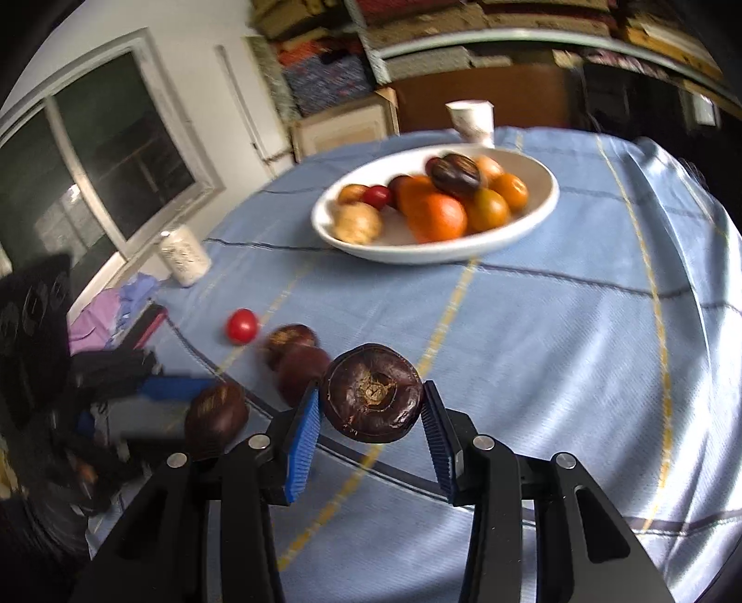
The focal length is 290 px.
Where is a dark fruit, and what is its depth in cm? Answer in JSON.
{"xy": [369, 388], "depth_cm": 11.0}
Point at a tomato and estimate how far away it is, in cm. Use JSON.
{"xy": [243, 325], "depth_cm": 22.4}
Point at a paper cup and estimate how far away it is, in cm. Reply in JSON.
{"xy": [472, 118], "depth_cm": 34.5}
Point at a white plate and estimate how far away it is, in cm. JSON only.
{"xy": [398, 252], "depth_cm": 19.5}
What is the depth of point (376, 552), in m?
0.102
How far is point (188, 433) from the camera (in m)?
0.108
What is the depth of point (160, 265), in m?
1.036
